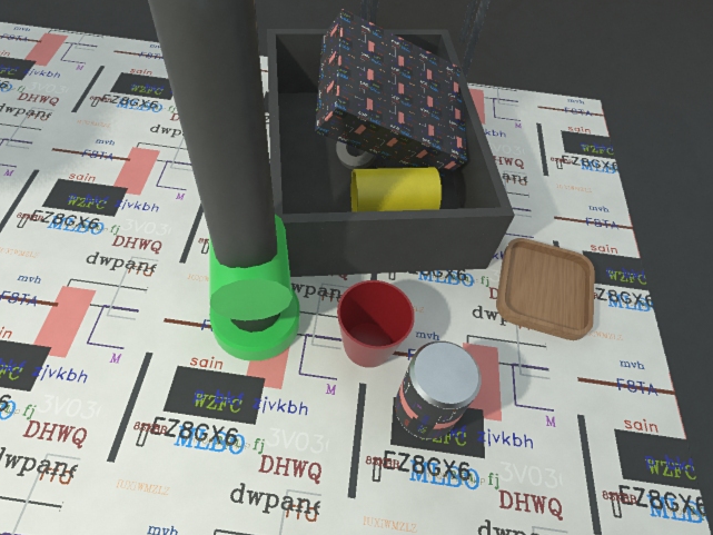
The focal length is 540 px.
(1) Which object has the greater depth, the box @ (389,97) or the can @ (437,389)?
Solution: the box
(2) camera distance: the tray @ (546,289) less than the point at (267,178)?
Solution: nope
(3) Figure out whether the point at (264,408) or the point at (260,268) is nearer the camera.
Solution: the point at (260,268)
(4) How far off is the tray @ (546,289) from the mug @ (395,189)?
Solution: 0.256 meters
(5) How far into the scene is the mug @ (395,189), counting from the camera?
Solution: 0.703 meters
